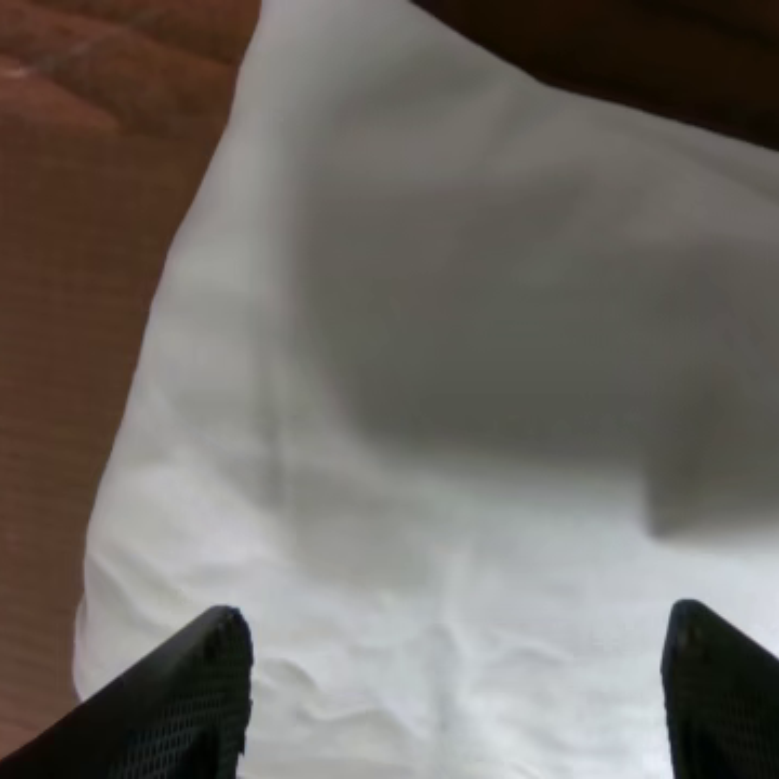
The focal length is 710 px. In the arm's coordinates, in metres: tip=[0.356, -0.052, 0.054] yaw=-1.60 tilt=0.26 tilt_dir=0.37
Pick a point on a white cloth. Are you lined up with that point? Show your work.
White cloth: at (587, 368)
Where the gripper would land: (462, 497)
Gap right in the image ≈ 0.024 m
Gap up in the image ≈ 0.028 m
Image right, in the arm's axes = (cos(yaw), sin(yaw)) = (cos(-1.60), sin(-1.60)) = (-0.029, -1.000)
Image up, in the arm's axes = (-sin(yaw), cos(yaw)) = (1.000, -0.029)
Move = gap right × image right + gap up × image up = 0.024 × (-0.029, -1.000) + 0.028 × (1.000, -0.029) = (0.027, -0.025) m
New position = tip + move = (0.356, -0.052) + (0.027, -0.025) = (0.383, -0.077) m
Distance to move = √(0.027² + (-0.025)²) = 0.037 m
Lined up (within 0.02 m)? 0.037 ≥ 0.02, so no
